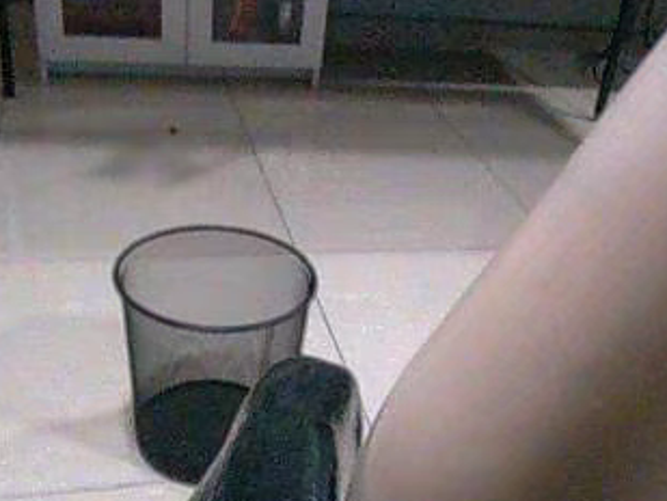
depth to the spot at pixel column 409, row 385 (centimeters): 6.2
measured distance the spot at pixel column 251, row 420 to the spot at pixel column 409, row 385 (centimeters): 2.1
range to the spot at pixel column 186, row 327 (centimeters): 90.7
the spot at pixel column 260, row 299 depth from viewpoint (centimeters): 108.7
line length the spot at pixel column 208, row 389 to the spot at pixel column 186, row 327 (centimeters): 8.1
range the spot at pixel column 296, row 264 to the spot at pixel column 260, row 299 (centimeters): 8.9
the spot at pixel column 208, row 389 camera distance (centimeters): 94.3
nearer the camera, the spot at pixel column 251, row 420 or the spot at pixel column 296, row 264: spot at pixel column 251, row 420
